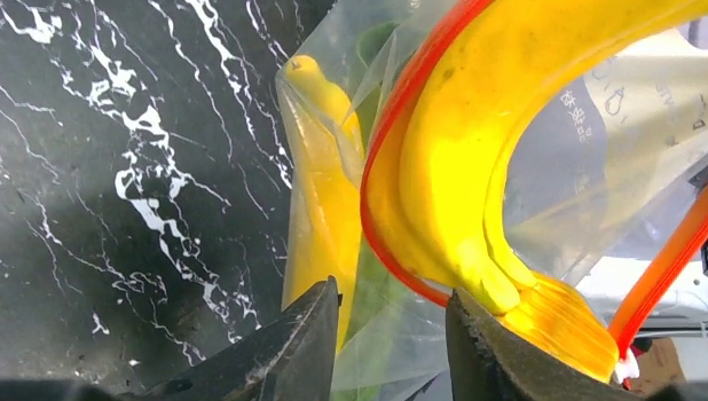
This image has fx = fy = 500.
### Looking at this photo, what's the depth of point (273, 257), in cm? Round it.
44 centimetres

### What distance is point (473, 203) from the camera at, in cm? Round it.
14 centimetres

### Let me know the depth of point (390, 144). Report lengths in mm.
143 millimetres

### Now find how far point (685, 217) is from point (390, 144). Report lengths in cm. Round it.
12 centimetres

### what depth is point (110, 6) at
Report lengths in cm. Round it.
38 centimetres

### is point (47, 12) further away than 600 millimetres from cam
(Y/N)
N

